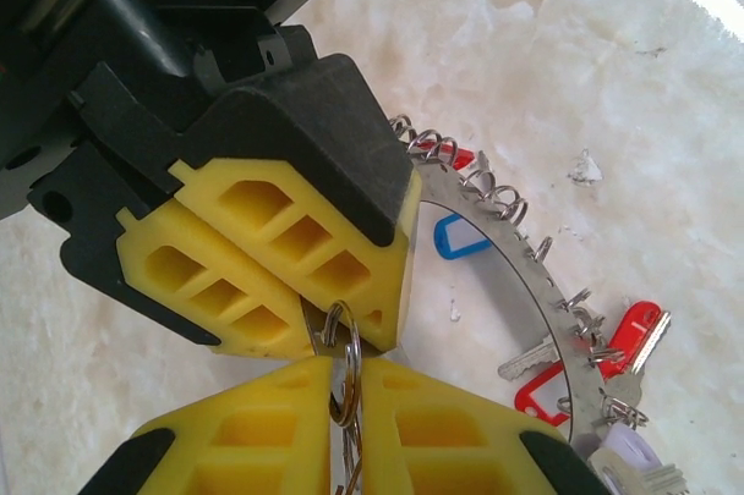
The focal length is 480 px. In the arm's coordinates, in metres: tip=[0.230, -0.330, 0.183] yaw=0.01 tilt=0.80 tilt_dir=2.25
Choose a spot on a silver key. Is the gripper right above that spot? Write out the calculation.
Silver key: at (543, 353)
Going straight down, the gripper lands at: (535, 319)
Error right in the picture: about 0.004 m
Error up in the picture: about -0.016 m
Picture right, in the arm's axes = (cos(yaw), sin(yaw)) = (cos(0.01), sin(0.01)) = (1.000, 0.010)
Picture up, in the arm's axes = (-sin(yaw), cos(yaw)) = (-0.010, 1.000)
Move = error right * picture right + error up * picture up = 0.004 * (1.000, 0.010) + (-0.016) * (-0.010, 1.000) = (0.004, -0.016) m
Goal = tip + move = (0.230, -0.330) + (0.004, -0.016) = (0.234, -0.346) m
Distance to move = sqrt(0.004^2 + (-0.016)^2) = 0.016 m
Lined up (within 0.02 m)? 0.016 < 0.02, so yes
